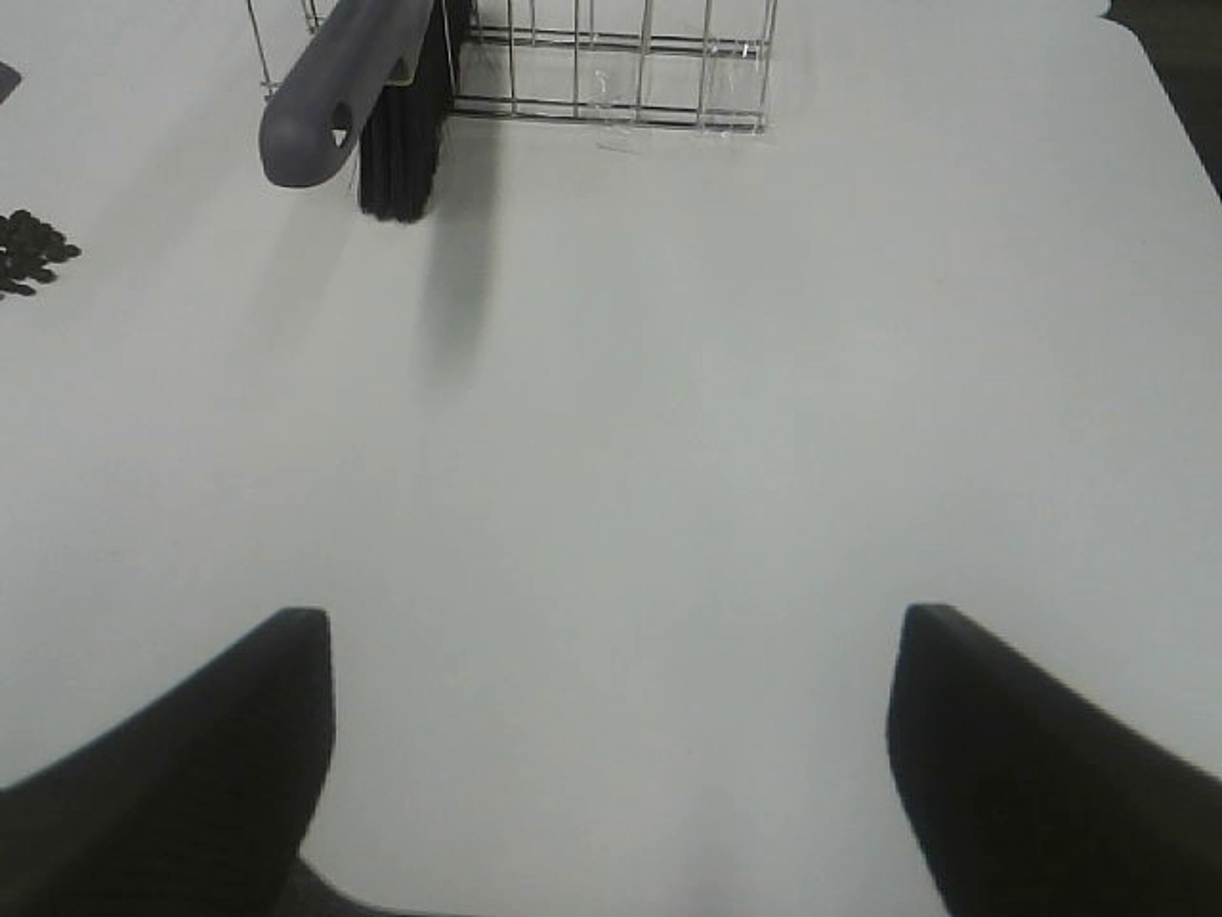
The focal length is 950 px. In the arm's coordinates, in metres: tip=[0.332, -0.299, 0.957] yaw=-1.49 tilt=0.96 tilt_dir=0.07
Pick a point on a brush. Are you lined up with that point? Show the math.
Brush: pixel (354, 96)
Where the gripper would land if it went straight down: below the picture
Error right in the picture ≈ -0.092 m
Error up in the picture ≈ 0.265 m
Picture right, in the arm's axes = (cos(yaw), sin(yaw)) = (cos(-1.49), sin(-1.49)) = (0.081, -0.997)
Picture up, in the arm's axes = (-sin(yaw), cos(yaw)) = (0.997, 0.081)
Move = error right × picture right + error up × picture up = -0.092 × (0.081, -0.997) + 0.265 × (0.997, 0.081) = (0.257, 0.113) m
Target = tip + move = (0.332, -0.299) + (0.257, 0.113) = (0.589, -0.186) m
Length of the move = √(0.257² + 0.113²) = 0.281 m
Lined up (within 0.02 m)? 0.281 ≥ 0.02, so no
